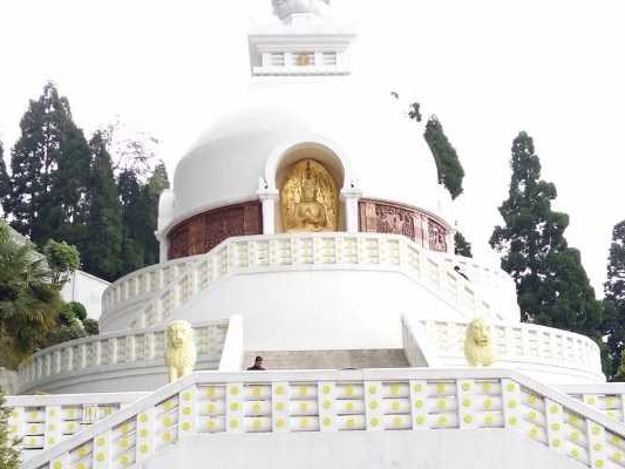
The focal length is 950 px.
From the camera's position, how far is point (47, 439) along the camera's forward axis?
10485 millimetres

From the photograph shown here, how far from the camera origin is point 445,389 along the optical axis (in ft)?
31.5

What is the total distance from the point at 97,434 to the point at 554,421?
4.46m

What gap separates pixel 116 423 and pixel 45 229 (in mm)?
42434

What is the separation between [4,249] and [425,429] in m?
11.3

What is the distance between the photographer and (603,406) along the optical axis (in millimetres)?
11200

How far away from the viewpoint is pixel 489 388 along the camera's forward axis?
959 cm

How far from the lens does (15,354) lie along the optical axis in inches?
719

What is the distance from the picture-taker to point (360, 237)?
19807 millimetres

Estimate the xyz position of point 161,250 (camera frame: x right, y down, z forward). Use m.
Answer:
(-4.45, 0.47, 28.10)

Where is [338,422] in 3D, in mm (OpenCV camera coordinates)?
(254, 1854, 9397)

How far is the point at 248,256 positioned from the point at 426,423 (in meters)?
10.7

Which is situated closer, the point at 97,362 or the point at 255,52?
the point at 97,362

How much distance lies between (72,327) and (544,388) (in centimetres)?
2614

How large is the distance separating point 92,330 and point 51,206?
597 inches

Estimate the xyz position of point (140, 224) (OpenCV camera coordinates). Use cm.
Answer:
(-939, -54, 5205)

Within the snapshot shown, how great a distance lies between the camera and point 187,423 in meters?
9.29

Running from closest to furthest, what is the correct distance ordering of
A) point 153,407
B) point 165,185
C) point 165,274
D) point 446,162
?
point 153,407
point 165,274
point 446,162
point 165,185

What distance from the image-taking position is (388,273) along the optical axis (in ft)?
64.2

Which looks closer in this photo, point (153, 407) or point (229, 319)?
point (153, 407)

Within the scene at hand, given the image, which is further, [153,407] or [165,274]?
[165,274]

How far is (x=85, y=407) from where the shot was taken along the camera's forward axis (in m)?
10.7

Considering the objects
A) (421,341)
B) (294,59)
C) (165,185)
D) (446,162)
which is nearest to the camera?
(421,341)
